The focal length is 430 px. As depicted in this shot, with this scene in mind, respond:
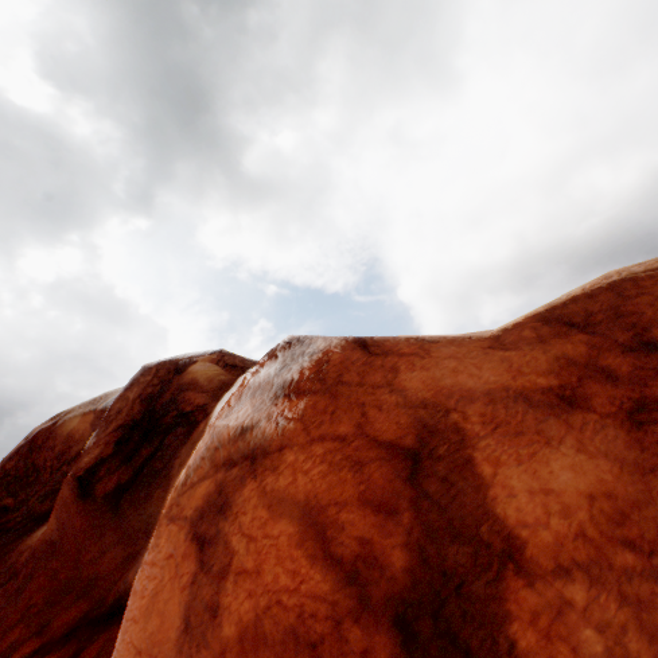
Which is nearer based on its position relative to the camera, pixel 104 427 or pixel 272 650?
pixel 272 650

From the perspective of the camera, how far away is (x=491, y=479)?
2.74 meters

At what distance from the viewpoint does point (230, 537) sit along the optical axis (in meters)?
2.92

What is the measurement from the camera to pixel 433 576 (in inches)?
84.8

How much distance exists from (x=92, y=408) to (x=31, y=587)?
5565 mm

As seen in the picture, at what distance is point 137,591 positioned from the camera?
316 cm

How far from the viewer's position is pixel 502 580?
2.14 m

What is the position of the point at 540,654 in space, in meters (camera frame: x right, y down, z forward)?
(0.99, 1.53, 1.88)

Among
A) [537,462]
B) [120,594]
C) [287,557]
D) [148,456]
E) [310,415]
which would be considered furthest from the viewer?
[148,456]

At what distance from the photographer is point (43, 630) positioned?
485cm

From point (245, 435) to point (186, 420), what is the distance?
12.0ft

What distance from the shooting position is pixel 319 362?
416 centimetres

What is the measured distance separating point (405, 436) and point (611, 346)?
236 cm

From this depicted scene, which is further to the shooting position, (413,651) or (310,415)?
(310,415)

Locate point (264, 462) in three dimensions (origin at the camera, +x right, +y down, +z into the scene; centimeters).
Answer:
(-50, 105, 324)

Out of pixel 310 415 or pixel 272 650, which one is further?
pixel 310 415

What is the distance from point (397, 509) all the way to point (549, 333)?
270cm

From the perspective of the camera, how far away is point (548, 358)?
3991 millimetres

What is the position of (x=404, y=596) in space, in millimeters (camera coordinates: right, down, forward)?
(382, 1373, 2072)

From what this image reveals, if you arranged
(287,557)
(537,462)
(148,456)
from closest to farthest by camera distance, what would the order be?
(287,557)
(537,462)
(148,456)

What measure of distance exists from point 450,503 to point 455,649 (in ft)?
2.50

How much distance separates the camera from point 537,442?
125 inches

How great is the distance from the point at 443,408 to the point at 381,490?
102 cm
